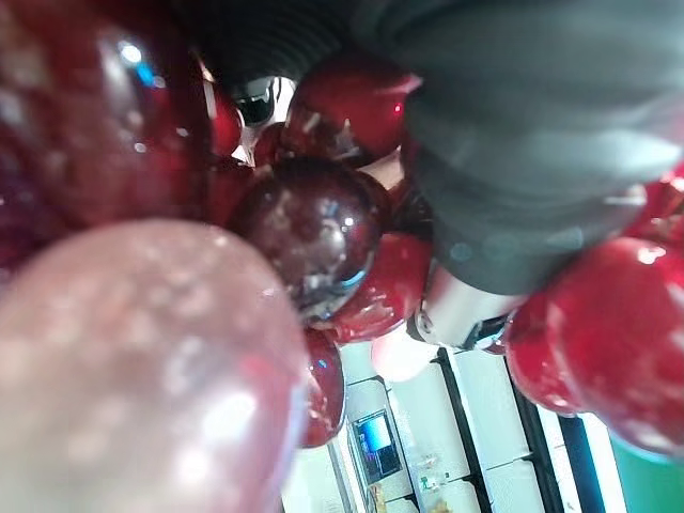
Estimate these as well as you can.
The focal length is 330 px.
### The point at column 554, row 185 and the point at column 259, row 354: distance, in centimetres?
~6.0 cm

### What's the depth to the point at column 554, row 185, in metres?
~0.050 m

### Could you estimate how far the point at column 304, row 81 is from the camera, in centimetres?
~7.2 cm

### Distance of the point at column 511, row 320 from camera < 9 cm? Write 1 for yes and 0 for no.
1

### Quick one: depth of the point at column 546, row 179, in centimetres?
~5.0 cm

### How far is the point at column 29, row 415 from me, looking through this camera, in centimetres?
~4.7 cm

